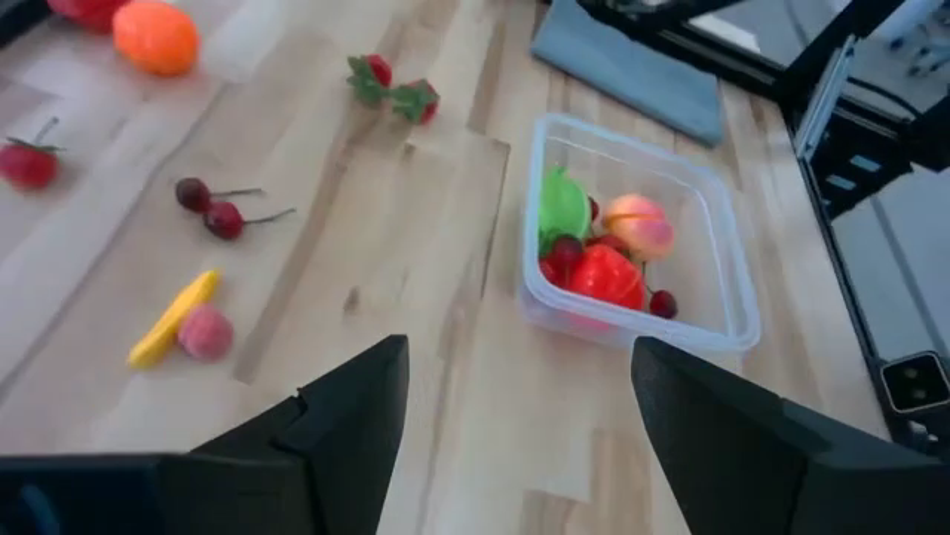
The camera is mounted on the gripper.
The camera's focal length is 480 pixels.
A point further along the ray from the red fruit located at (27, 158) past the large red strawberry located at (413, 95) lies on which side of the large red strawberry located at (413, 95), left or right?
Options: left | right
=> right
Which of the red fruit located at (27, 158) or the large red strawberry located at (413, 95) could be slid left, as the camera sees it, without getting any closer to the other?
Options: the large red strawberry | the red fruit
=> the red fruit
